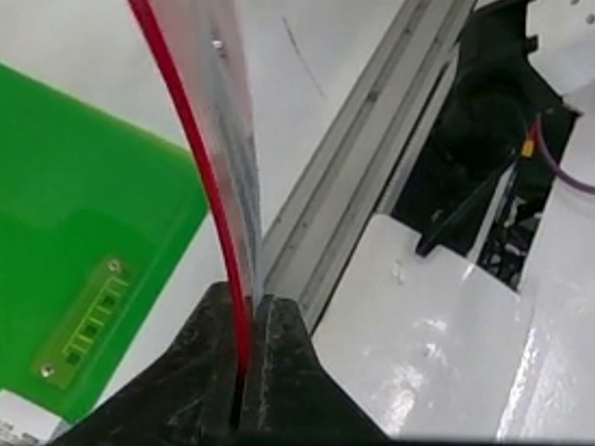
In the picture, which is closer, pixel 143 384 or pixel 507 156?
pixel 143 384

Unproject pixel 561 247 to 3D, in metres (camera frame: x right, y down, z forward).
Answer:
(0.219, 0.021, 0.709)

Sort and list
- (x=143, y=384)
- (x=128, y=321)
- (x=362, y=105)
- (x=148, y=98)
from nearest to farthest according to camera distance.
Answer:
(x=143, y=384), (x=128, y=321), (x=148, y=98), (x=362, y=105)

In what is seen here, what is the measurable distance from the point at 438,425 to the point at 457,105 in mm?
235

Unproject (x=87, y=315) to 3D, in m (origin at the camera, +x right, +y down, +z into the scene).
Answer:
(-0.144, 0.063, 0.582)

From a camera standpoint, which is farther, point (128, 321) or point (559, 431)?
point (559, 431)

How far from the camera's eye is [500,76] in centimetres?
60.1

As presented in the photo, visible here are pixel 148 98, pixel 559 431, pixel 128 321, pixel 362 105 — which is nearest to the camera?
pixel 128 321

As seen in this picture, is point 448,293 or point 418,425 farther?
point 448,293

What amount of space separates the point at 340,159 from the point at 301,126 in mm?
42

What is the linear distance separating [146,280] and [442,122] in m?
0.28

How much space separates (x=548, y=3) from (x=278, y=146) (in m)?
0.23

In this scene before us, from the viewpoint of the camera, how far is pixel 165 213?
633 mm

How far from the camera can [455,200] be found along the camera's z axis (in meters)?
0.69

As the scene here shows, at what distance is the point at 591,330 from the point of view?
0.68m

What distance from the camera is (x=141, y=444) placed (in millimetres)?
80

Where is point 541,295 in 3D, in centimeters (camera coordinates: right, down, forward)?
(19.5, 5.8, 68.2)

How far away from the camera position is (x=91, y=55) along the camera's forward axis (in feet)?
2.25

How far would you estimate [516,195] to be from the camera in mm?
722

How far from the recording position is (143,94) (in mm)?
679

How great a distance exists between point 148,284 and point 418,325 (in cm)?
20.1

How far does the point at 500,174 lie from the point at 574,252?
0.09m

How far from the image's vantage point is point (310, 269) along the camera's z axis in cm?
64.5
